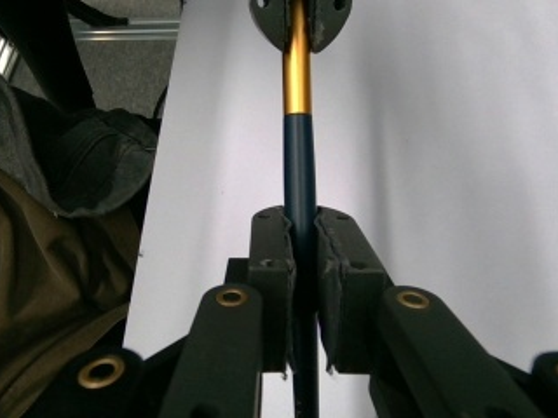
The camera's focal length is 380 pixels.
So which is further, pixel [84, 37] or pixel [304, 229]?
pixel [84, 37]
quick q: the blue handle at pixel [302, 161] under 4cm from the cam? True or false?
false
Could you work out the distance between the blue handle at pixel [302, 161] and pixel [143, 65]?
around 104cm
Taking depth into account, what's the distance between pixel [84, 37] and pixel [497, 136]?
around 115cm
Compared with pixel [143, 65], is pixel [67, 249] closer to the camera? True or false?
true
How far back from the lens is pixel [497, 136]?
around 23cm
does pixel [433, 197] sit further than 11cm away from the lens
True or false?
true
